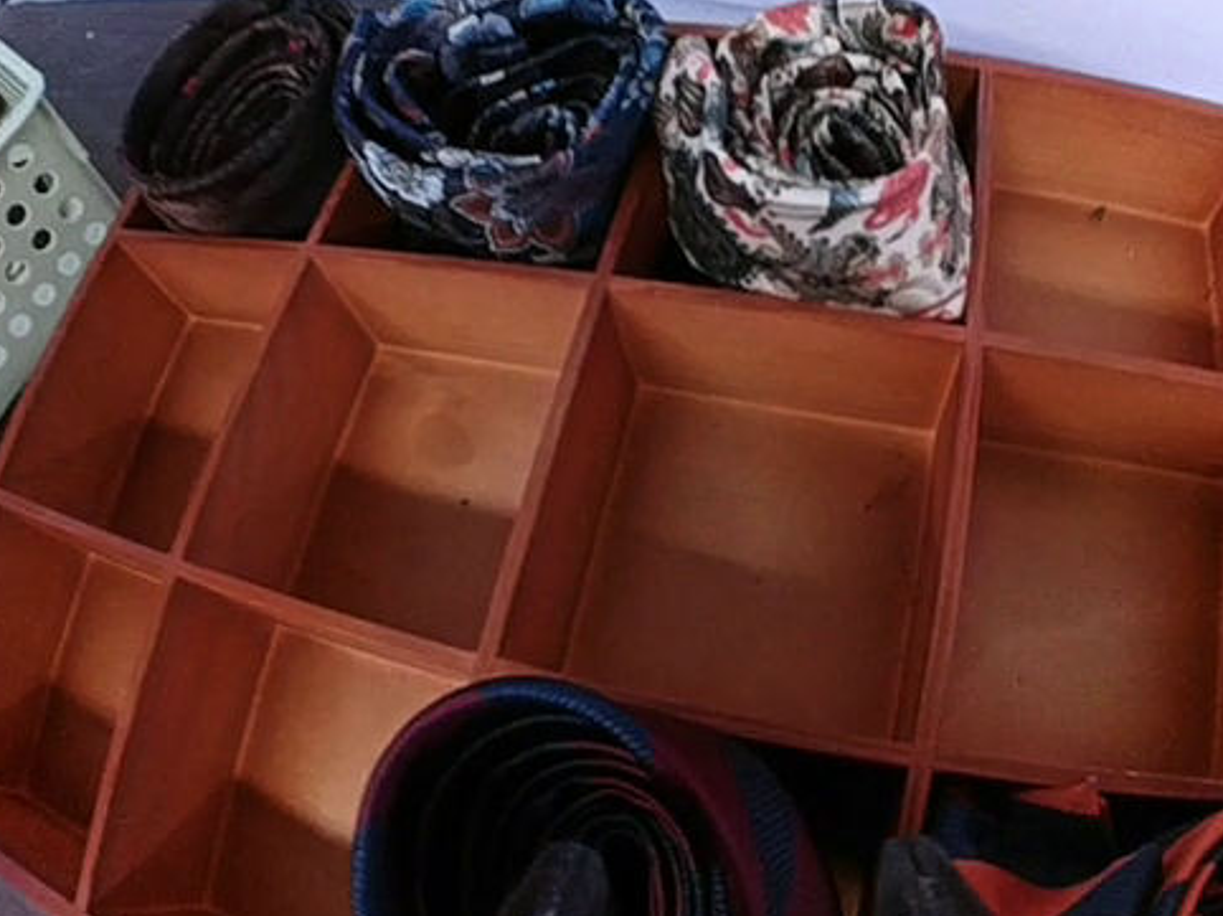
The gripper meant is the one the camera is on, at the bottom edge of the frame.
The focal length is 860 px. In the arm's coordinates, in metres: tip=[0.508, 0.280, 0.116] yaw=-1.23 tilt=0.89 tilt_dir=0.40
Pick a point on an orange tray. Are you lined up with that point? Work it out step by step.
Orange tray: at (957, 359)
Spot straight below the gripper: (750, 873)
Offset right in the picture: about 0.045 m
Offset up in the picture: about 0.101 m
Picture right, in the arm's axes = (cos(yaw), sin(yaw)) = (cos(-1.23), sin(-1.23)) = (0.334, -0.942)
Picture up, in the arm's axes = (-sin(yaw), cos(yaw)) = (0.942, 0.334)
Move = offset right * picture right + offset up * picture up = 0.045 * (0.334, -0.942) + 0.101 * (0.942, 0.334) = (0.110, -0.009) m
Goal = tip + move = (0.508, 0.280) + (0.110, -0.009) = (0.618, 0.271) m
Distance to move = sqrt(0.110^2 + (-0.009)^2) = 0.110 m
Lined up (within 0.02 m)? 0.110 >= 0.02, so no
